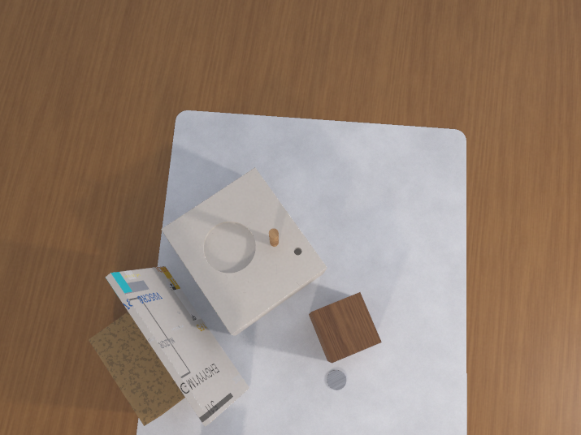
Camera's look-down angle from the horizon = 77 deg
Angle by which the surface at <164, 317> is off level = 72 deg
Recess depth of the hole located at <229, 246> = 0.6 cm
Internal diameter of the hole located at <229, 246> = 5.5 cm
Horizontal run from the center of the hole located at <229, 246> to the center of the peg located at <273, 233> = 4.7 cm
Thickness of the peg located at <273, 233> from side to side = 0.9 cm
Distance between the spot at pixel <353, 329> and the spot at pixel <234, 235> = 15.7 cm
